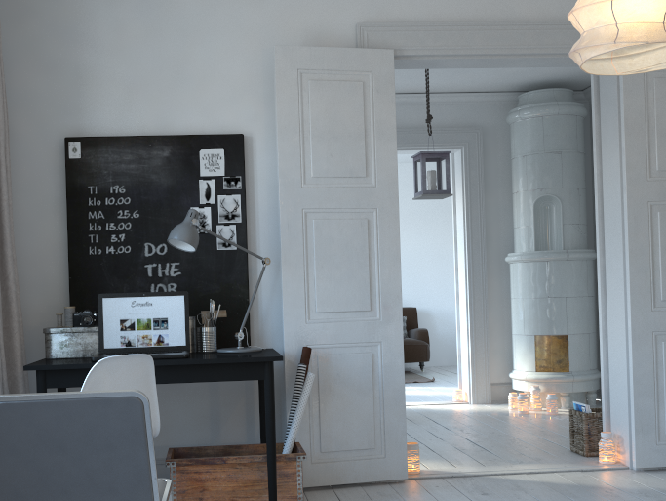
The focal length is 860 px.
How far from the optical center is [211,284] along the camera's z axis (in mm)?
4587

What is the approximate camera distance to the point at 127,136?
4.57 meters

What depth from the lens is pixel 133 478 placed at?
2.26 meters

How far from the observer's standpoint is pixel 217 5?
473 centimetres

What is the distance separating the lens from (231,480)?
4.01 meters

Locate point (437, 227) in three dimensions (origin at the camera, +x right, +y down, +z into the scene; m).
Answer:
(1.43, -0.32, 12.07)

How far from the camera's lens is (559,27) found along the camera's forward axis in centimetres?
496

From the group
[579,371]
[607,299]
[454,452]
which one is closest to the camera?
[607,299]

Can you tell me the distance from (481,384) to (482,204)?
5.33 ft

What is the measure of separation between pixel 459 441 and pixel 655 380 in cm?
151

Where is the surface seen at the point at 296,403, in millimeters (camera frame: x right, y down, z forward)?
(-182, 771, 4323)

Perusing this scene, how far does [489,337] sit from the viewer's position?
798 centimetres

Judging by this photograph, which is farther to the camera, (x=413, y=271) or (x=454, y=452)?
(x=413, y=271)

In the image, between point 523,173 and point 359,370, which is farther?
point 523,173

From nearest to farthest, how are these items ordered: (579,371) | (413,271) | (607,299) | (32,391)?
1. (32,391)
2. (607,299)
3. (579,371)
4. (413,271)

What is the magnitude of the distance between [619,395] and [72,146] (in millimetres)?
3351

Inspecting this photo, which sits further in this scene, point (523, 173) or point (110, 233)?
point (523, 173)

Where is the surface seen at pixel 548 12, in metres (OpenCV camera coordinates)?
(1.20, -1.32, 5.00)

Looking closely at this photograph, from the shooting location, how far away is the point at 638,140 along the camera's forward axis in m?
4.94

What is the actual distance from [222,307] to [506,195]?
418cm

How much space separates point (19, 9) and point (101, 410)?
10.2 ft

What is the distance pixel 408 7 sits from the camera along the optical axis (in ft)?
16.0

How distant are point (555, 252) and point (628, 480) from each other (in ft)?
10.1
